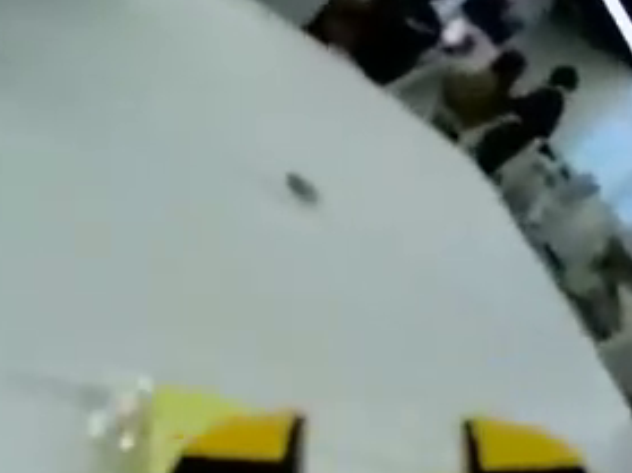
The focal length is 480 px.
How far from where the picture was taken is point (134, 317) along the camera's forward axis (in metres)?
0.228

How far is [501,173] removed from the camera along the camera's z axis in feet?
10.253

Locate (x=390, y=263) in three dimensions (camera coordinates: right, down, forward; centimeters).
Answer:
(7.3, 2.7, 46.0)

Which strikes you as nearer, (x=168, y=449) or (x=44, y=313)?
(x=168, y=449)

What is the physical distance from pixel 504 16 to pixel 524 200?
137.2 centimetres

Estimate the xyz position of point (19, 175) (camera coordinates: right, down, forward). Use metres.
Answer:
(-0.166, -0.029, 0.225)

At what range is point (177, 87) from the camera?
406 millimetres

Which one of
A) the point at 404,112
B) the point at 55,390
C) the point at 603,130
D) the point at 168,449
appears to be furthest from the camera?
the point at 603,130

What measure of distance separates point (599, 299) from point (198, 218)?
4244mm

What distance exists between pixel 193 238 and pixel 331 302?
115mm

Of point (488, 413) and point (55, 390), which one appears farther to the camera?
point (488, 413)

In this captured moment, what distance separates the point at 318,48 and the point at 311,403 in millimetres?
757

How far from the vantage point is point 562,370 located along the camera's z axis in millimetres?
575

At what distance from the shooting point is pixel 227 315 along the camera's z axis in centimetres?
27.4

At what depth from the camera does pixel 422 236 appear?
56.4 centimetres

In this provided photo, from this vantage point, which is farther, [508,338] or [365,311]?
[508,338]

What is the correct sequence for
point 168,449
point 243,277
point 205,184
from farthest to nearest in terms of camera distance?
point 205,184
point 243,277
point 168,449

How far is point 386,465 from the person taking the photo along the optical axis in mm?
267

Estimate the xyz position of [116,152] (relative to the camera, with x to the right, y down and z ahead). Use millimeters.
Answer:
(-135, -53, 296)

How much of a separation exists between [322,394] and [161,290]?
4.43 inches

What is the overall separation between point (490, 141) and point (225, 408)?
312.8cm

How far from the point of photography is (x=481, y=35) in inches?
127.29

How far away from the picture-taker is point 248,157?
1.349ft
